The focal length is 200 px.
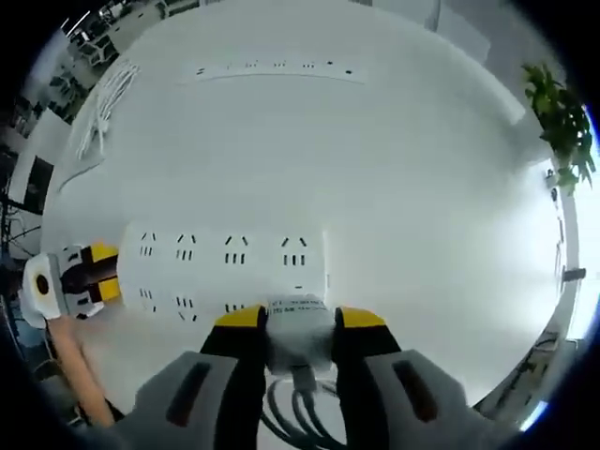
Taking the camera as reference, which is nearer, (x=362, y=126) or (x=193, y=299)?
(x=193, y=299)

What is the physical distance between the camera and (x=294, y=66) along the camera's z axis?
0.221 metres

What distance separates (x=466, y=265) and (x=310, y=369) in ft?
0.743

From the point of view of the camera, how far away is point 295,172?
188 mm

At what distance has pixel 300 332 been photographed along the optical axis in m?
0.083

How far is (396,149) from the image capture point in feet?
0.657

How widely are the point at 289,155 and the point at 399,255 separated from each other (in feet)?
0.491

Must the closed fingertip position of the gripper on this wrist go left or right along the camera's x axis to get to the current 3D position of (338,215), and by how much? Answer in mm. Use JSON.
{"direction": "right", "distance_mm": 26}

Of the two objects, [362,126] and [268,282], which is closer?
[268,282]

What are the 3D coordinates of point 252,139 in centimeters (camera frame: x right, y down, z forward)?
(-4.9, -9.0, 19.4)

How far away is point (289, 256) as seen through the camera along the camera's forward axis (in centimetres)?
14.7

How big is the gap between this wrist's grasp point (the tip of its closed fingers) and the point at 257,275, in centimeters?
4.8

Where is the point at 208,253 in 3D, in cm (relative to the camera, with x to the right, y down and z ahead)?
(-7.2, 2.4, 14.4)

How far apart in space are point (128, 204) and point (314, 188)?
0.223 meters

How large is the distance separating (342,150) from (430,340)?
0.239 metres

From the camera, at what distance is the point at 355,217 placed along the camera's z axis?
0.598 ft

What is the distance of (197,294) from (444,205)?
10.84 inches

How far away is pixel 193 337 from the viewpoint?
0.153m

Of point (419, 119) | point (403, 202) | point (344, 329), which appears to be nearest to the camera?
point (344, 329)

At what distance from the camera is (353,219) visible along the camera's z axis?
0.182m

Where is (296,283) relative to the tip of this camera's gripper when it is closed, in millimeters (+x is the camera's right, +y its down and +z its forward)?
(-13, -12, 11)

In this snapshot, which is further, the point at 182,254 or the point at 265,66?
the point at 265,66

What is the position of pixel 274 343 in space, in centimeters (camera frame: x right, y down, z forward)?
(-1.2, 5.8, 8.3)

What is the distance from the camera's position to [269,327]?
0.087 metres

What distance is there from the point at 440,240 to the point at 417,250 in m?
0.037

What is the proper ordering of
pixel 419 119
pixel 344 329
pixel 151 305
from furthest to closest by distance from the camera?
pixel 419 119 > pixel 151 305 > pixel 344 329

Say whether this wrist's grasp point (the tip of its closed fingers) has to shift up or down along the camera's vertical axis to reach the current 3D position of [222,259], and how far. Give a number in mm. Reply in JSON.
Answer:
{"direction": "up", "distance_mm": 28}
